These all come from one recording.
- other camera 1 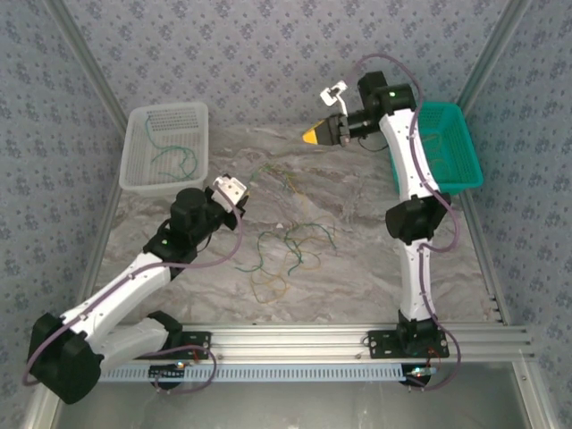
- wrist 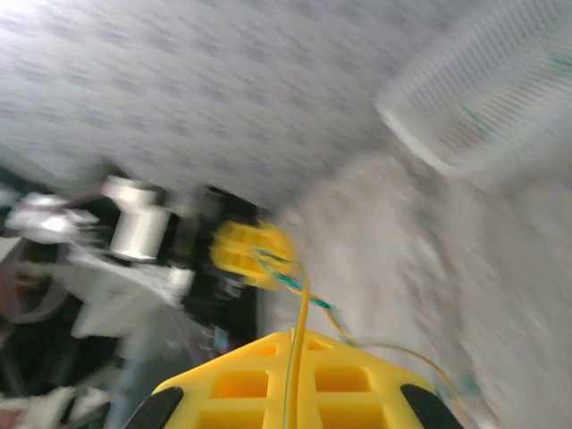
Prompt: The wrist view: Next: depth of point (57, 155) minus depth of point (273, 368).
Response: Roughly 28.1 inches farther from the camera.

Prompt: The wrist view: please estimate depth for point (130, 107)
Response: It's roughly 28.1 inches from the lens.

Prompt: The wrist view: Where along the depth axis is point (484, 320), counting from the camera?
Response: 15.1 inches or so.

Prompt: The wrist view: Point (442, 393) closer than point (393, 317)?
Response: Yes.

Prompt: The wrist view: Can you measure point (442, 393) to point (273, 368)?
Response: Around 15.0 inches, point to point.

